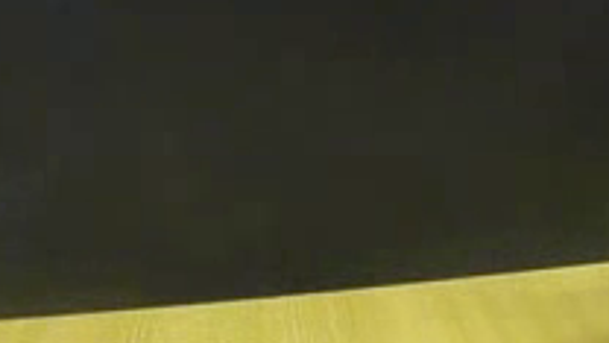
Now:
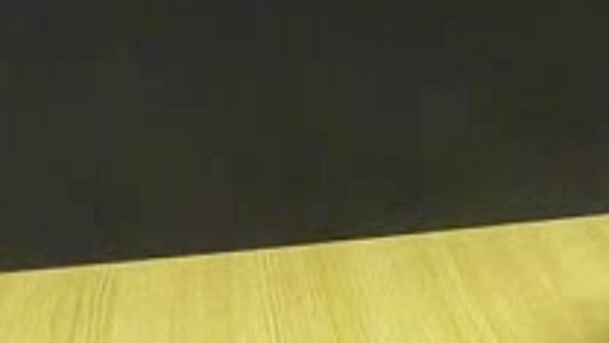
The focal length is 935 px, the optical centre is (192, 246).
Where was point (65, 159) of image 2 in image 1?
[104, 206]
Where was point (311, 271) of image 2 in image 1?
[342, 315]
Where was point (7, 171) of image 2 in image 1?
[46, 217]
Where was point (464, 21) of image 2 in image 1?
[491, 73]
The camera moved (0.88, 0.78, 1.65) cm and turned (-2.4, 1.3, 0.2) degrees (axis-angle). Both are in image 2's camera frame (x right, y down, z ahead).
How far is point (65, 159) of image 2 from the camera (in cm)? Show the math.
In image 1: (104, 206)
Lens distortion: too large to triangulate
Depth ≈ 59.7 cm
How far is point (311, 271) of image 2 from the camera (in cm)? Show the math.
In image 1: (342, 315)
Lens distortion: too large to triangulate
Depth ≈ 62.8 cm
